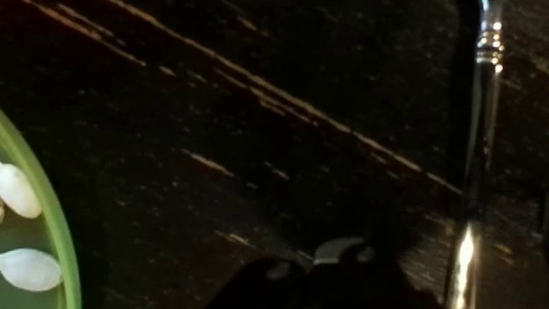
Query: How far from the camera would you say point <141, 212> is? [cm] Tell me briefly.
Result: The range from the camera to point <141, 212> is 18.9 centimetres.
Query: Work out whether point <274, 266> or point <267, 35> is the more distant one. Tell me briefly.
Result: Looking at point <274, 266> and point <267, 35>, the one further back is point <267, 35>.
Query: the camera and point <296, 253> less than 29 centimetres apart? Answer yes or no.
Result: yes
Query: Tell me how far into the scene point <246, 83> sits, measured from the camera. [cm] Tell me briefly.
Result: The depth of point <246, 83> is 17.6 centimetres.
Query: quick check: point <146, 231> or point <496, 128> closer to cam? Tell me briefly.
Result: Comparing point <146, 231> with point <496, 128>, the nearer to the camera is point <496, 128>.
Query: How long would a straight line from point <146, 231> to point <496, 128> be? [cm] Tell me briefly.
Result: The vector from point <146, 231> to point <496, 128> has a length of 11.3 centimetres.
